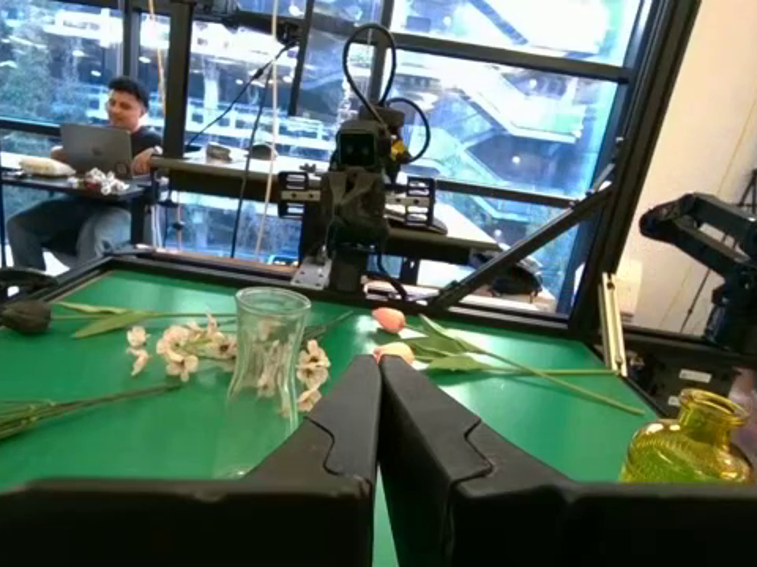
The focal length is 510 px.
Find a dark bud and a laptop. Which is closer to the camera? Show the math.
Dark bud: pixel (24, 314), depth ≈ 54.5 cm
Laptop: pixel (98, 144), depth ≈ 229.9 cm
Comparison: 54.5 < 229.9
Answer: dark bud
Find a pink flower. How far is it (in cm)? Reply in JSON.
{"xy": [388, 317], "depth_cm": 71.1}
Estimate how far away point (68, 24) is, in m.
3.097
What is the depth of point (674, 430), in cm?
30.7
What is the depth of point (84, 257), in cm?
242.0
